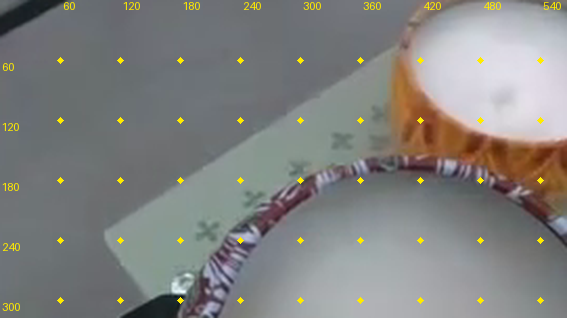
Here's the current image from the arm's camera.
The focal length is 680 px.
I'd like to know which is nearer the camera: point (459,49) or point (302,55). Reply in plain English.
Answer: Weighing point (459,49) against point (302,55) for camera distance, the nearer is point (459,49).
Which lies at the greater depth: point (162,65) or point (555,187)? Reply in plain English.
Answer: Between point (162,65) and point (555,187), the object deeper in the scene is point (162,65).
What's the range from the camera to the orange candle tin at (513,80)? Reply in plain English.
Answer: The distance between the lens and the orange candle tin at (513,80) is 6.9 in.
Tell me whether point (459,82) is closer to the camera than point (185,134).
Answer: Yes.
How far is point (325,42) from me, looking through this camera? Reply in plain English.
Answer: The depth of point (325,42) is 67.1 in.
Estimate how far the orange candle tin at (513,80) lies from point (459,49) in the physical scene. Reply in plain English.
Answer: The estimated distance from the orange candle tin at (513,80) to point (459,49) is 0.7 in.
